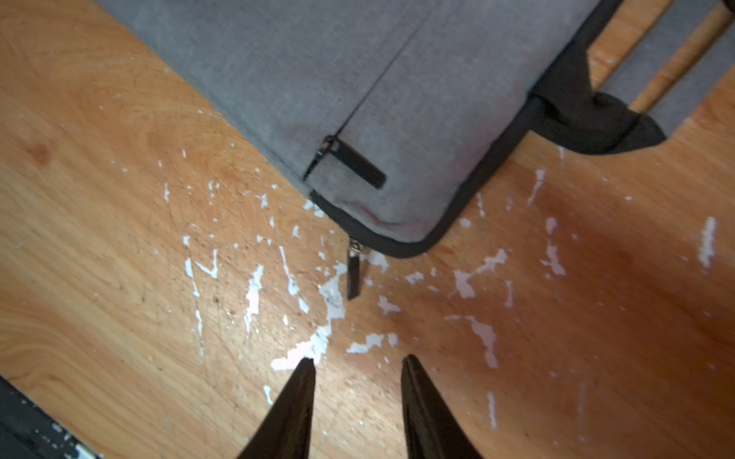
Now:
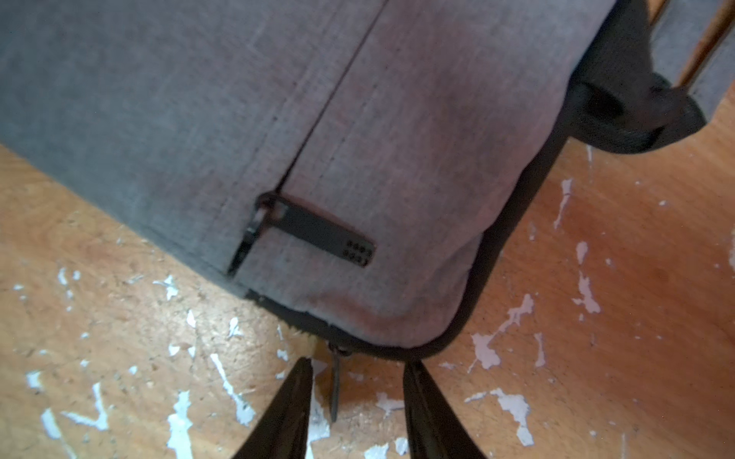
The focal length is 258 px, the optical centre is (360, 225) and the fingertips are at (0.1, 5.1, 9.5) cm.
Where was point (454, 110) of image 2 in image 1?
[440, 102]
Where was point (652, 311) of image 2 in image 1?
[616, 284]
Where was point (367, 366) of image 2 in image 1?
[375, 276]
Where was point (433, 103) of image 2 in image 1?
[428, 98]
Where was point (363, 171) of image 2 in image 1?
[383, 133]
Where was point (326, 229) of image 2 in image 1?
[359, 161]
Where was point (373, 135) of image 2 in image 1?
[391, 113]
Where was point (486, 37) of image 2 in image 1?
[462, 63]
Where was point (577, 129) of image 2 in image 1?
[548, 132]
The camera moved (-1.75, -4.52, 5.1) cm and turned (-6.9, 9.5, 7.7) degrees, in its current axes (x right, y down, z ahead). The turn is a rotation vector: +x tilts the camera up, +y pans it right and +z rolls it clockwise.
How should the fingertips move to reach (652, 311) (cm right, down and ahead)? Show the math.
In image 1: (616, 284)
Lens distortion: small
Without the rotation = (616, 284) rotated by (6.9, -9.5, -7.7) degrees = (543, 219)
Disparity in x = 543 - 652 = -109 px
Pixels from centre = 543 - 360 = 183 px
Depth = (focal length * move right - pixels from centre * move ahead) / disparity = (258 * (-1.75) - 183 * 5.1) / (-109) = (-451.5 - 933.3) / (-109) = -1384.8 / (-109) = 12.7 cm
Right of the camera: about 14.4 cm
Down from the camera: about 4.0 cm
From the fingertips = (right, down, depth) - fingertips = (14.4, 4.0, 12.7) - (0.1, 5.1, 9.5) = (14.3, -1.1, 3.2) cm
Between the fingers? no
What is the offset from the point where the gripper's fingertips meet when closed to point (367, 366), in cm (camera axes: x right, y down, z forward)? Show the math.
In image 1: (375, 276)
Lens distortion: small
Without the rotation = (375, 276) rotated by (6.9, -9.5, -7.7) degrees = (337, 245)
Disparity in y = 245 - 366 = -121 px
Pixels from centre = 245 - 225 = 20 px
Depth = (focal length * move down - pixels from centre * move ahead) / disparity = (258 * (-4.52) - 20 * 5.1) / (-121) = (-1166.16 - 102) / (-121) = -1268.16 / (-121) = 10.5 cm
Right of the camera: about 0.3 cm
Down from the camera: about 5.4 cm
From the fingertips = (right, down, depth) - fingertips = (0.3, 5.4, 10.5) - (0.1, 5.1, 9.5) = (0.2, 0.3, 1.0) cm
Between the fingers? maybe
